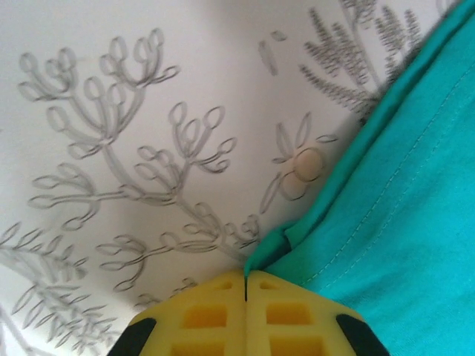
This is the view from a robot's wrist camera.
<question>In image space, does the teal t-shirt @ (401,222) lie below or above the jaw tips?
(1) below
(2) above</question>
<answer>2</answer>
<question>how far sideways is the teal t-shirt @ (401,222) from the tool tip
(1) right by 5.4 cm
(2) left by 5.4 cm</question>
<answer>1</answer>
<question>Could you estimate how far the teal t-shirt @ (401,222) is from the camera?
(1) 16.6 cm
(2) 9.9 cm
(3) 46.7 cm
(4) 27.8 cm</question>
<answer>2</answer>
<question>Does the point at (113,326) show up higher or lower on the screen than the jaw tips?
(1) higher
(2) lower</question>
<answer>2</answer>
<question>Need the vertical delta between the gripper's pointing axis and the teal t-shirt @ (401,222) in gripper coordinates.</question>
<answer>Up by 1.5 cm.</answer>
